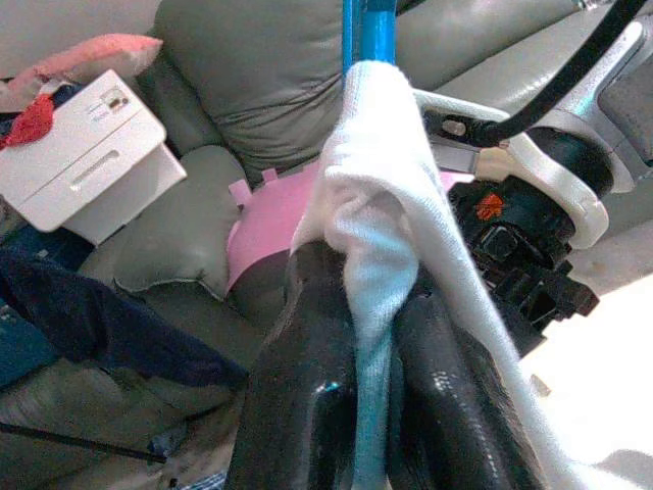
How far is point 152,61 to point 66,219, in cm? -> About 53.8cm.
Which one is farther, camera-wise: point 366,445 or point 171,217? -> Farther: point 171,217
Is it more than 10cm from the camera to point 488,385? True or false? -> false
